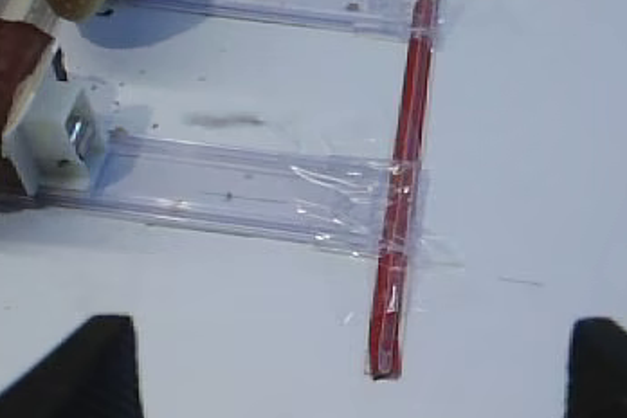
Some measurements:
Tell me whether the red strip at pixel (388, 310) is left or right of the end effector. Right.
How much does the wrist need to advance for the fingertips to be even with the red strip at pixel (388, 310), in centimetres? 16.8 centimeters.
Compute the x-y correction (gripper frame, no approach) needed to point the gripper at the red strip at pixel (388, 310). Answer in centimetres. Right 1.3 centimeters and down 9.6 centimeters.
